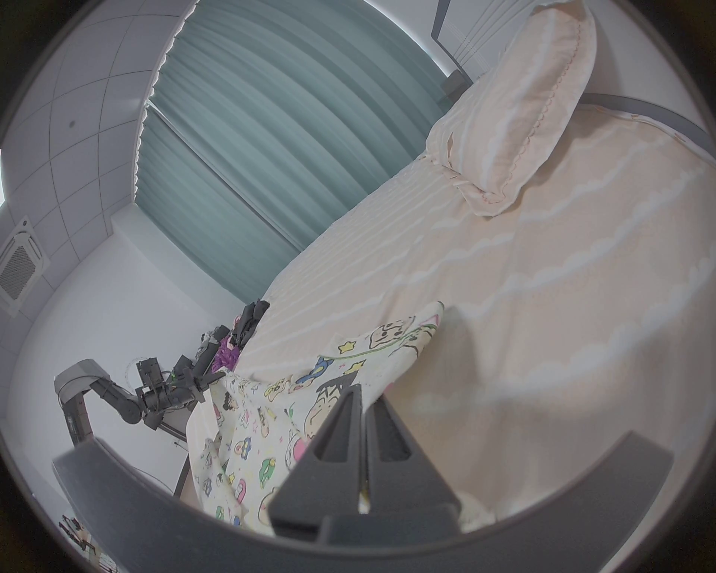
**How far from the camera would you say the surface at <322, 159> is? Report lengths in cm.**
Roughly 122.6 cm

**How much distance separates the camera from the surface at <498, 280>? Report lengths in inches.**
Roughly 5.9 in

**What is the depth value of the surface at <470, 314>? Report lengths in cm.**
Roughly 15.0 cm

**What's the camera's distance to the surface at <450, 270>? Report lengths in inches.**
Roughly 7.9 in

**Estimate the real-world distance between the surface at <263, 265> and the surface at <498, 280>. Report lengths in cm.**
Roughly 217.9 cm

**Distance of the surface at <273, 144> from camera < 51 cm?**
Nope

